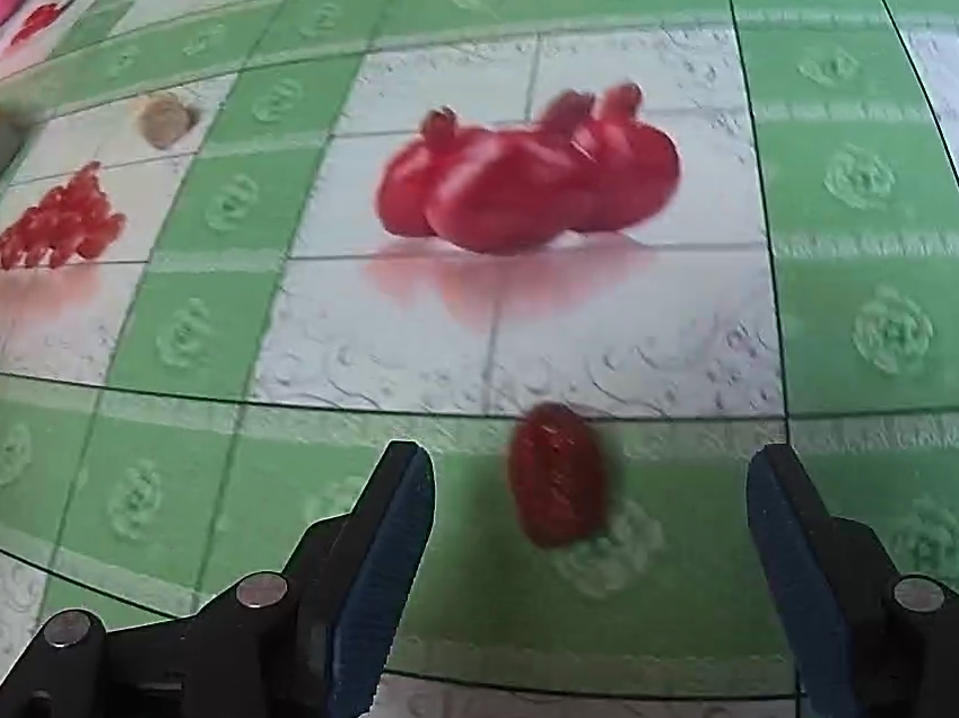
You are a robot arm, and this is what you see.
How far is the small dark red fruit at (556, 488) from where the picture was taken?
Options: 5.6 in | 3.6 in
5.6 in
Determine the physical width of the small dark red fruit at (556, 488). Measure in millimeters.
22 mm
